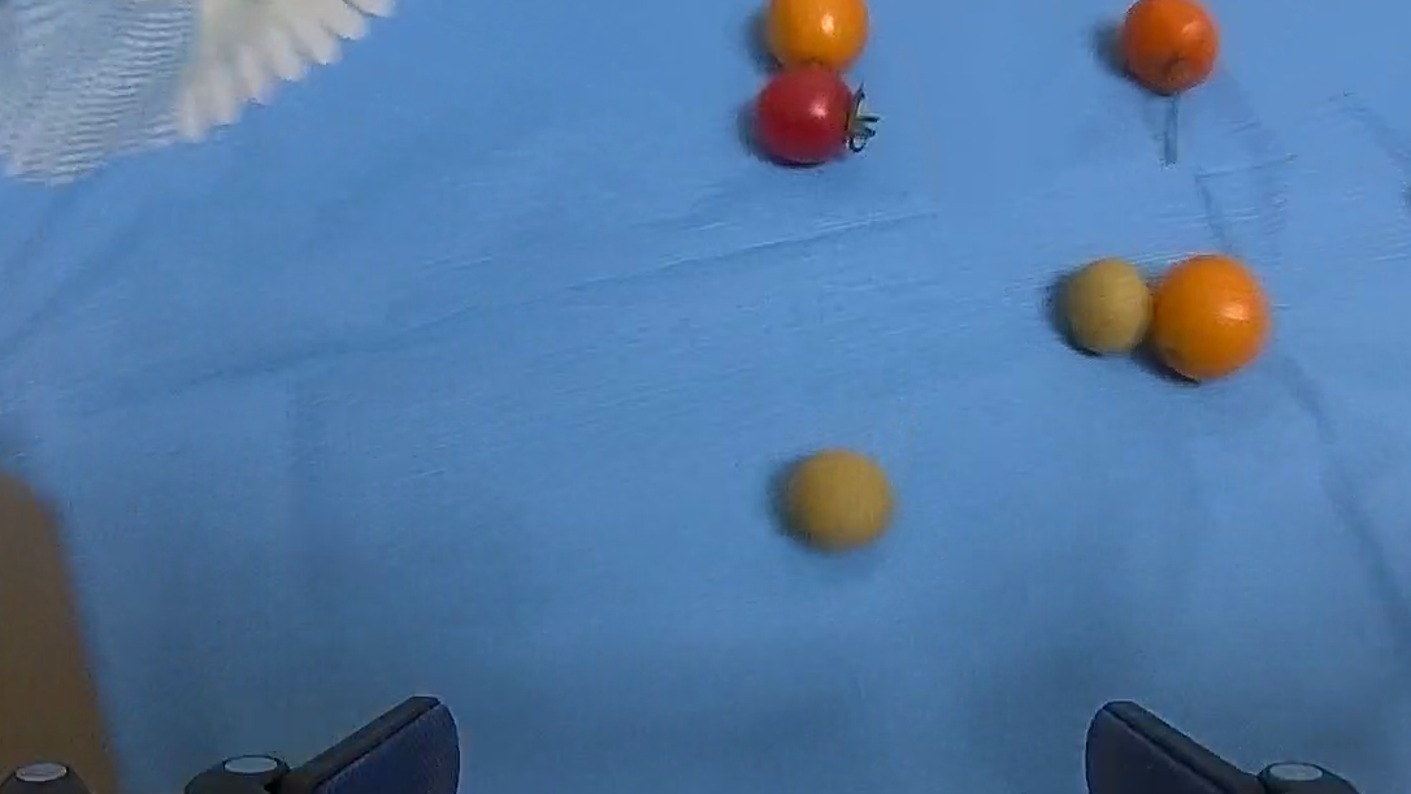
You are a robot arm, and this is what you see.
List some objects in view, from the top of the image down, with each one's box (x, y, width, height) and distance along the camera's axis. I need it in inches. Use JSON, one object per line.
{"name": "red cherry tomato", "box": [755, 66, 103, 100], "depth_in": 11.2}
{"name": "orange round fruit", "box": [1150, 255, 121, 126], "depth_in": 10.4}
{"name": "yellow-green round fruit", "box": [1063, 259, 89, 96], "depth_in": 10.7}
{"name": "yellow-green round fruit", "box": [783, 448, 111, 104], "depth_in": 9.6}

